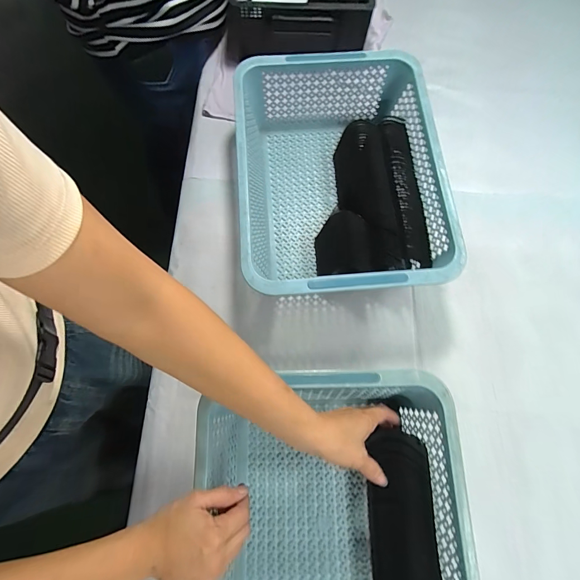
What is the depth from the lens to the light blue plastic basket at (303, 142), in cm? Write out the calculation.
Edge pixels: (349, 52), (349, 291)
Physical size across the view ≈ 37.5 cm
Apparent size = 291 − 52 = 239 px
Focal length ≈ 330 px
Depth = focal length × physical size / apparent size = 330 × 37.5 / 239 = 51.8 cm
